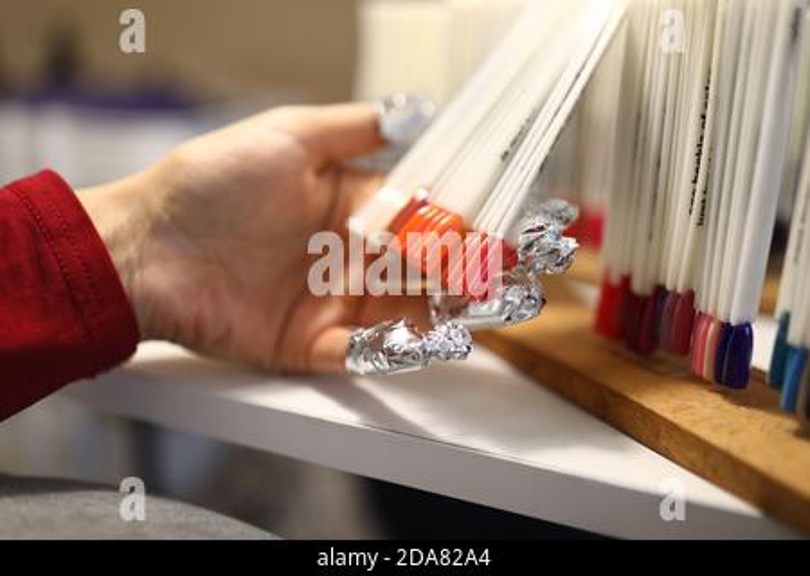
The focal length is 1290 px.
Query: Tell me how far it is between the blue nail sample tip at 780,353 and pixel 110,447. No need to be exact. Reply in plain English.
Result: My estimate is 38 centimeters.
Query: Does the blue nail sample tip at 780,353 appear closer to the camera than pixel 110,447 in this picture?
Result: Yes
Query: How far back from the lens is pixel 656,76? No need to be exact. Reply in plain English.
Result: Roughly 50 centimeters from the viewpoint.
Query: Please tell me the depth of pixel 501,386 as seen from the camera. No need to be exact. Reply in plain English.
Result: It's roughly 55 centimeters from the lens.
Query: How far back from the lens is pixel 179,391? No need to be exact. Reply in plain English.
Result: Roughly 54 centimeters from the viewpoint.
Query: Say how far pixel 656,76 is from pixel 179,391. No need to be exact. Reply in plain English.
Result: My estimate is 23 centimeters.
